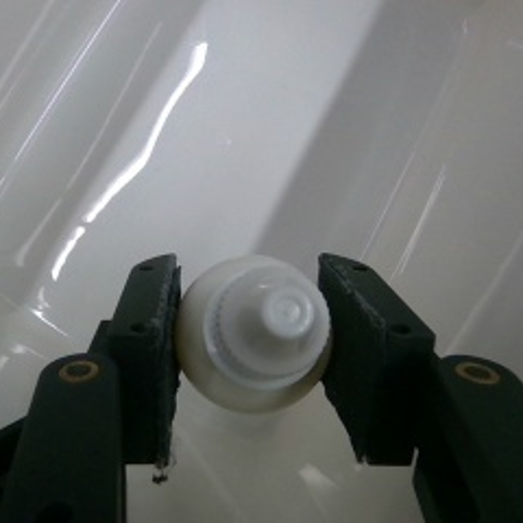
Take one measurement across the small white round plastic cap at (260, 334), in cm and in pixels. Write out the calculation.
Actual size ≈ 2.8 cm
Edges: (179, 334), (330, 334)
Size in the image = 330 − 179 = 151 px
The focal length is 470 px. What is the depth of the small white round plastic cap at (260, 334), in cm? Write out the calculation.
Distance = focal length × actual size ÷ size in the image = 470 × 2.8 ÷ 151 = 8.7 cm
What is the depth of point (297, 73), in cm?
21.3
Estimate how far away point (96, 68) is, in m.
0.212
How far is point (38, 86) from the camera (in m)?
0.208
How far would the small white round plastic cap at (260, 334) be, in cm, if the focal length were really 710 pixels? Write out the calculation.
Distance = focal length × actual size ÷ size in the image = 710 × 2.8 ÷ 151 = 13.2 cm
